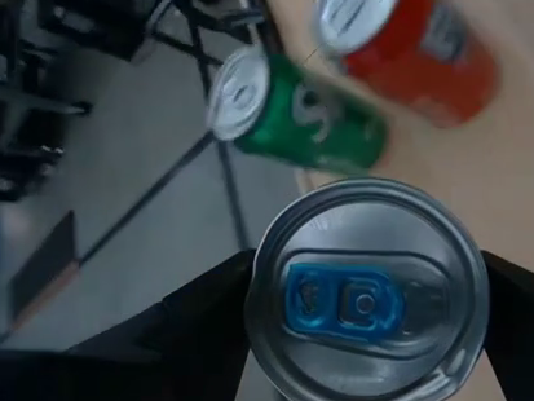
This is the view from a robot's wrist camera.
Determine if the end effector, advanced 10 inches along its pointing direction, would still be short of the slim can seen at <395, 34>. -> No
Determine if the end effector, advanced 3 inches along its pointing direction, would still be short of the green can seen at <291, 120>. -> Yes
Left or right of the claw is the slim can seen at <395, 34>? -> Right
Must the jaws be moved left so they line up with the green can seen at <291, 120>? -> Yes
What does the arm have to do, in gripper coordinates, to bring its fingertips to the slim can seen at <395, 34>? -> 0.7 inches right, then 2.4 inches up, then 4.1 inches forward
